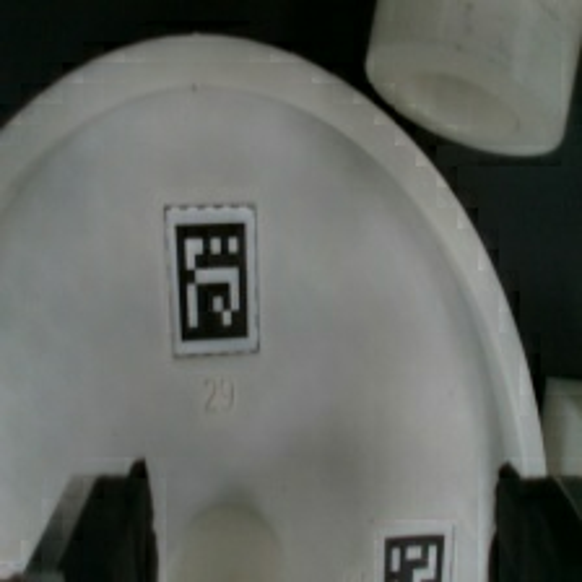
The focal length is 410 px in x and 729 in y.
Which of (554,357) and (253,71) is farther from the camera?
(554,357)

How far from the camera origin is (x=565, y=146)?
0.407 ft

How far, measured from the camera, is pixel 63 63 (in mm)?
111

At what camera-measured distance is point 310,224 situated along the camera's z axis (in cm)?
11.8

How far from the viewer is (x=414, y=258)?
0.395 feet

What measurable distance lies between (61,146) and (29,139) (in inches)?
0.40

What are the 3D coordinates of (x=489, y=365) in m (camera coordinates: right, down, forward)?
(0.057, 0.013, 0.122)

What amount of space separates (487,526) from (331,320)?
0.067m

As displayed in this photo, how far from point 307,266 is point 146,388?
5.2 centimetres

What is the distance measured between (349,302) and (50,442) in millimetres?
93

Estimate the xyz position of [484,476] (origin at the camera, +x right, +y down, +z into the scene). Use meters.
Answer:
(0.061, 0.035, 0.133)

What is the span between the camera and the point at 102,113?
108 millimetres

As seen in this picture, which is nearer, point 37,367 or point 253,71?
point 253,71

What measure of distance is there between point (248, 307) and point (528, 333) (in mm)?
90

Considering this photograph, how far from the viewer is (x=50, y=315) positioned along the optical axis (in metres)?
0.118

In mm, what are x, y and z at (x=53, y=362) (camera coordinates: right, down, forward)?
(-70, 12, 120)

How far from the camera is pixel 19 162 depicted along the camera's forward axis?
0.100m

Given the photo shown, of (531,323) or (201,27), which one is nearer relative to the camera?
(201,27)

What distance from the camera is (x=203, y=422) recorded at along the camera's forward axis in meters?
0.126

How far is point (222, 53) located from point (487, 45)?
57 millimetres

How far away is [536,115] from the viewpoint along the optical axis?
0.083 meters
